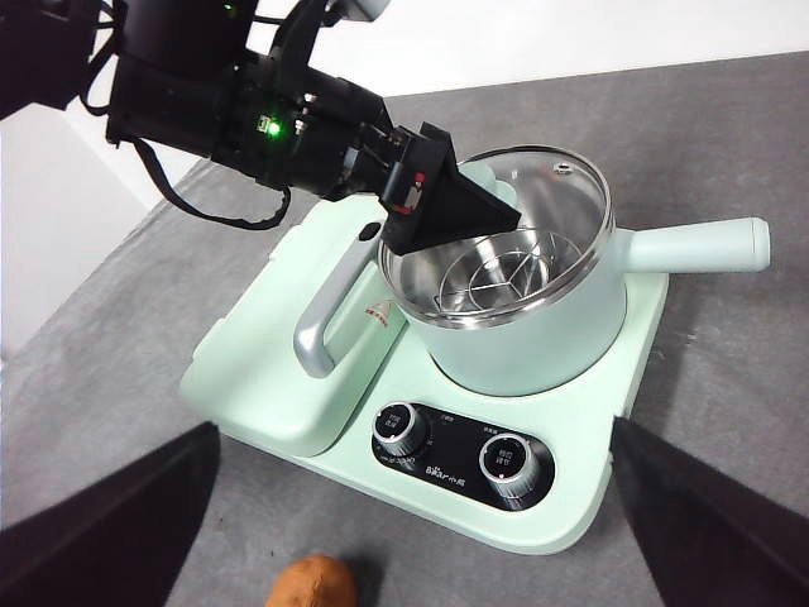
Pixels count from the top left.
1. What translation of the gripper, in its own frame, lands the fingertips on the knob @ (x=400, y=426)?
left by 0.010 meters, down by 0.147 meters, forward by 0.226 meters
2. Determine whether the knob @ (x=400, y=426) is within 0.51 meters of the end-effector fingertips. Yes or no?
yes
